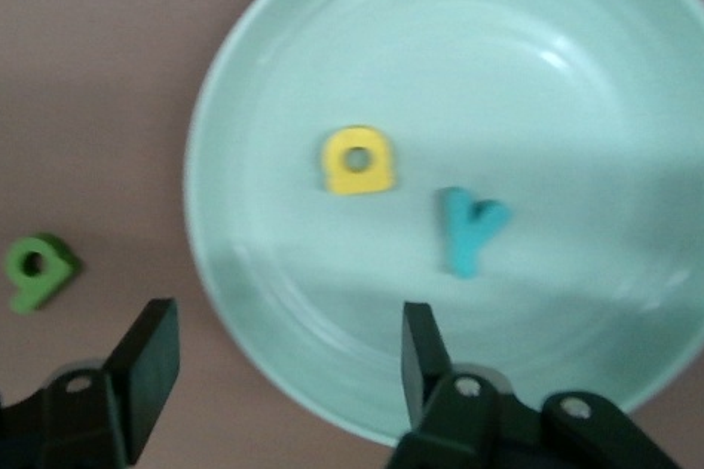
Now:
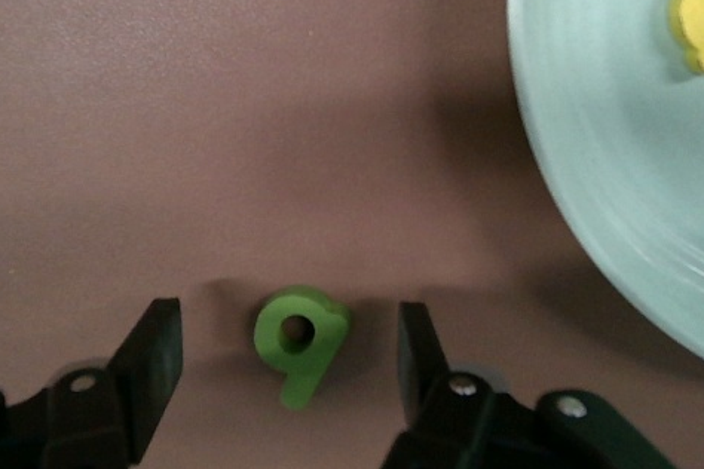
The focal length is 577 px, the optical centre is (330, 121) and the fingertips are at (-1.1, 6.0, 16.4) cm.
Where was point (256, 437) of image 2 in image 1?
out of view
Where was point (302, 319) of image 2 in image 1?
[40, 256]
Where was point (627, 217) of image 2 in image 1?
[255, 262]
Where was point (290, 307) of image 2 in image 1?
[34, 246]
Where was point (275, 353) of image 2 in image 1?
[14, 273]
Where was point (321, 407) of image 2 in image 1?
[36, 316]
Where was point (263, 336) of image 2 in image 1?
[9, 259]
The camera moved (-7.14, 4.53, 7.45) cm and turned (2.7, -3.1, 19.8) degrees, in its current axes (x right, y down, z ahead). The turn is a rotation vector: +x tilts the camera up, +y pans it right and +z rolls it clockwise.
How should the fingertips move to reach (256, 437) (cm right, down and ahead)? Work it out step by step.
Same point in image 1: out of view, so can't triangulate
Depth ≈ 17.3 cm
Right of the camera = (x − centre x) × depth ÷ focal length = (256 − 330) × 17.3 ÷ 577 = -2.2 cm
Down from the camera = (y − centre y) × depth ÷ focal length = (437 − 121) × 17.3 ÷ 577 = 9.5 cm
Offset = (right, down, depth) − fingertips = (-2.2, 9.5, 17.3) − (-1.1, 6.0, 16.4) = (-1.1, 3.5, 0.9) cm
Would the fingertips close on that exact spot? no
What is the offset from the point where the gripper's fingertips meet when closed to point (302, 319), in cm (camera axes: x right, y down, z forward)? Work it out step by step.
Same point in image 1: (40, 256)
Lens distortion: small
Without the rotation = (40, 256) rotated by (-2.7, 3.1, -19.8) degrees = (140, 366)
Shift in x = 140 − 302 = -162 px
Pixels from centre = 140 − 330 = -190 px
Depth = (focal length × move right − pixels from centre × move ahead) ÷ shift = (577 × (-7.14) − (-190) × 7.45) ÷ (-162) = (-4119.78 − (-1415.5)) ÷ (-162) = -2704.28 ÷ (-162) = 16.7 cm
Right of the camera = (x − centre x) × depth ÷ focal length = (302 − 330) × 16.7 ÷ 577 = -0.8 cm
Down from the camera = (y − centre y) × depth ÷ focal length = (319 − 121) × 16.7 ÷ 577 = 5.7 cm
Offset = (right, down, depth) − fingertips = (-0.8, 5.7, 16.7) − (-1.1, 6.0, 16.4) = (0.3, -0.3, 0.3) cm
Would the fingertips close on that exact spot? yes
